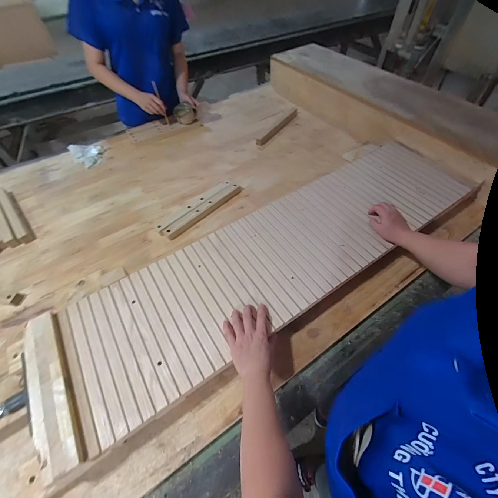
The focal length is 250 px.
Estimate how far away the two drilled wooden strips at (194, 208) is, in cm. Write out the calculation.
Edge pixels: (161, 235), (236, 183)
Actual size ≈ 31.1 cm
Apparent size = √((236 - 161)² + (235 - 183)²) = 91 px
Depth = focal length · actual size / apparent size = 250 · 31.1 / 91 = 85.4 cm
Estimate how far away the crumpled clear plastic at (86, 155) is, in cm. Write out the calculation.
Edge pixels: (68, 151), (104, 150)
Actual size ≈ 15.1 cm
Apparent size = √((104 - 68)² + (151 - 150)²) = 36 px
Depth = focal length · actual size / apparent size = 250 · 15.1 / 36 = 104.9 cm
